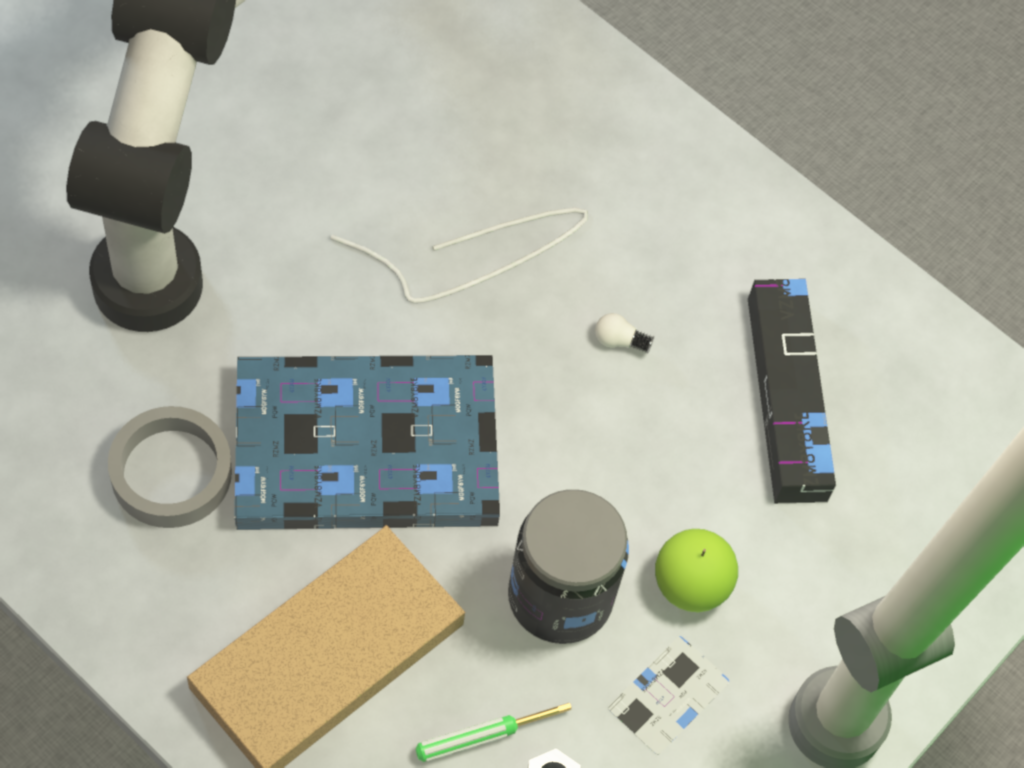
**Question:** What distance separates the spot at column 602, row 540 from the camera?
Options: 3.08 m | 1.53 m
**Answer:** 1.53 m

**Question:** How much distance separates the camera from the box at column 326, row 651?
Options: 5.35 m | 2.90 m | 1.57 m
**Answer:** 1.57 m

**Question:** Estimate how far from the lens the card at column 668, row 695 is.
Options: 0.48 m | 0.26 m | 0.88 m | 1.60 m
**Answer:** 1.60 m

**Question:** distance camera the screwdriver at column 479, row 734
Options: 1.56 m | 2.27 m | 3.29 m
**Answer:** 1.56 m

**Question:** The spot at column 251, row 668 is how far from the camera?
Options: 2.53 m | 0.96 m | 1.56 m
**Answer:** 1.56 m

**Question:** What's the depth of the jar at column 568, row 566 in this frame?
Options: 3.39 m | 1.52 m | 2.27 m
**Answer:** 1.52 m

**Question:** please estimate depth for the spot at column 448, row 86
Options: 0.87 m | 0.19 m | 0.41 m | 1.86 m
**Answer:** 1.86 m

